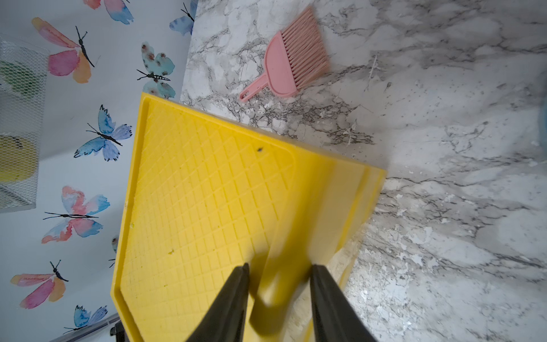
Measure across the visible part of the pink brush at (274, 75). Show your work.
Real span: about 17.9 cm
Edges: (245, 101), (320, 36)
Apparent span = sqrt((320 - 245)^2 + (101 - 36)^2) = 99 px
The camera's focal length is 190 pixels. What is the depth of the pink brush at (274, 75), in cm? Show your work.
Depth = focal length * real span / apparent span = 190 * 17.9 / 99 = 34.4 cm
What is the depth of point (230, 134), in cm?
10.6
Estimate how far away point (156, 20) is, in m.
0.529
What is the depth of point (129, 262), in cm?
18.9
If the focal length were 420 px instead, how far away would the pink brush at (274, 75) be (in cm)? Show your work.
Depth = focal length * real span / apparent span = 420 * 17.9 / 99 = 75.9 cm
